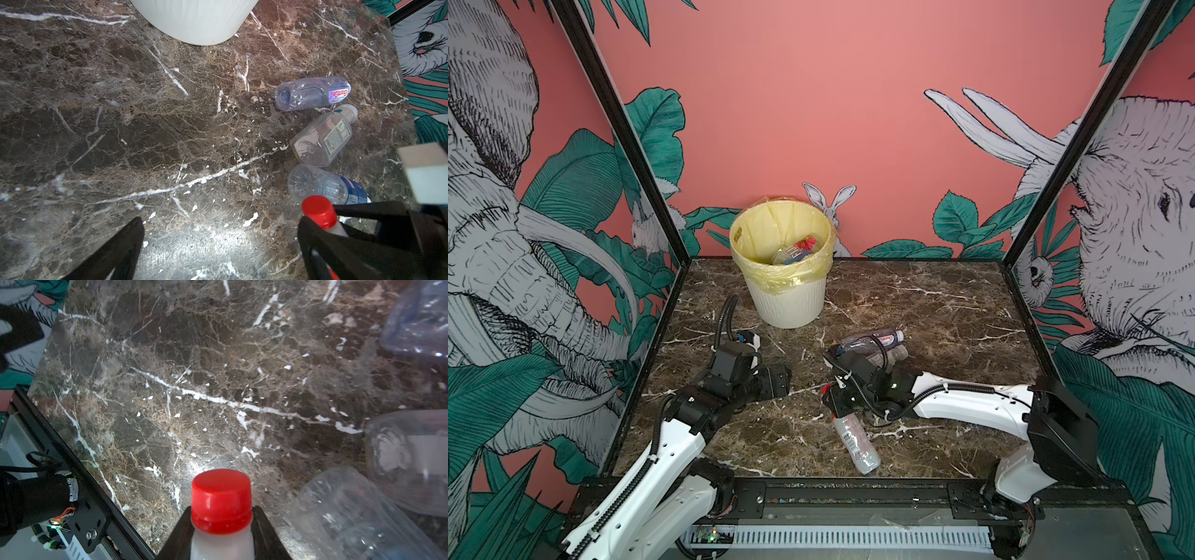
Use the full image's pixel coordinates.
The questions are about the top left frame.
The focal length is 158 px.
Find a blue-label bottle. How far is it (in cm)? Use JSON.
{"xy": [327, 186], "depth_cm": 24.3}
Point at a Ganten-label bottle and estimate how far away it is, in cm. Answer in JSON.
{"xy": [312, 93], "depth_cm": 27.8}
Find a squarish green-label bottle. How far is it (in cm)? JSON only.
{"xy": [322, 138], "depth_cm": 25.4}
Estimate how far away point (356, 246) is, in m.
0.136
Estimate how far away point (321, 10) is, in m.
0.427
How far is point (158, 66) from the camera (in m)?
0.238
